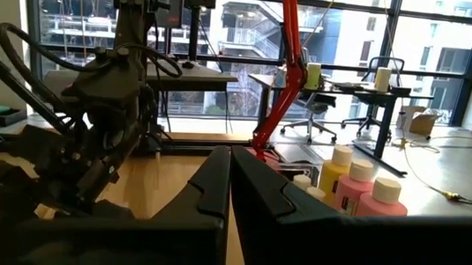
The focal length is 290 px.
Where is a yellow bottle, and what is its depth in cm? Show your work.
Location: (336, 166)
Edge pixels: (324, 191), (346, 146)
Span in the image = √((346 - 324)² + (191 - 146)²) = 50 px
True span ≈ 7.6 cm
Depth = focal length · true span / span in the image = 290 · 7.6 / 50 = 44.1 cm
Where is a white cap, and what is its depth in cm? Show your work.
Location: (387, 187)
Edge pixels: (383, 202), (389, 179)
Span in the image = √((389 - 383)² + (202 - 179)²) = 24 px
True span ≈ 2.9 cm
Depth = focal length · true span / span in the image = 290 · 2.9 / 24 = 35.0 cm
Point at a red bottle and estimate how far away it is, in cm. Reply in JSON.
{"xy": [354, 182], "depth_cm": 37.6}
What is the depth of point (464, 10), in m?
3.842
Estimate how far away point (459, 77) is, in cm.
410.5
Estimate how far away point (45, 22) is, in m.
3.341
